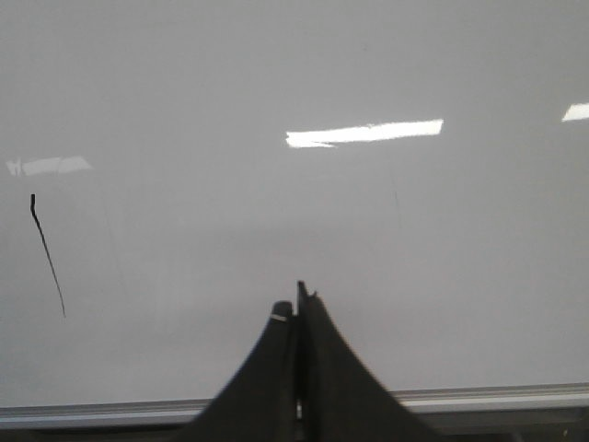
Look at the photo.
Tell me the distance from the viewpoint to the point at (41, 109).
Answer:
36.1 cm
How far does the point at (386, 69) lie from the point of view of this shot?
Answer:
33.7 cm
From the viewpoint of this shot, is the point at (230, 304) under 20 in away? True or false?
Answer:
true
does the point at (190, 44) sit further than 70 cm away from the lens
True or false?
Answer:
false
